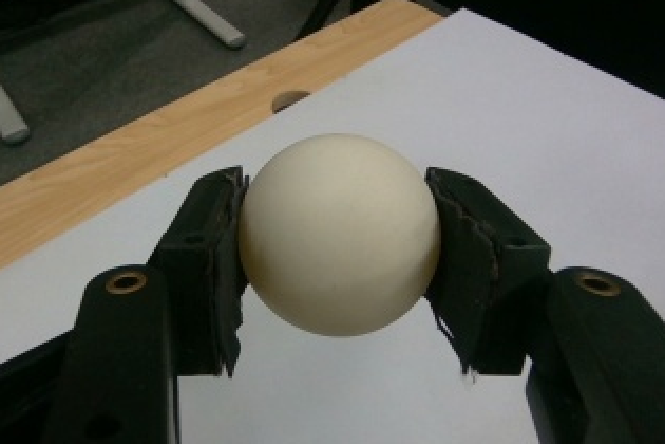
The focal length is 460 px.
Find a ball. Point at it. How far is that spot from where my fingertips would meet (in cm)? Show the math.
Where the fingertips would meet: at (333, 217), depth ≈ 11.2 cm
Ball: at (338, 223), depth ≈ 8.3 cm
Forward = object depth - fingertip depth = 8.3 - 11.2 = -2.9 cm
Right of the fingertips ≈ -0.2 cm
Down from the fingertips ≈ -0.1 cm
Total distance = √(forward² + right² + down²) = √((-2.9)² + (-0.2)² + (-0.1)²) = 2.9 cm
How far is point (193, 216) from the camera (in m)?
0.084
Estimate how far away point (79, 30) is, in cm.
162.4
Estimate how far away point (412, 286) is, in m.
0.087
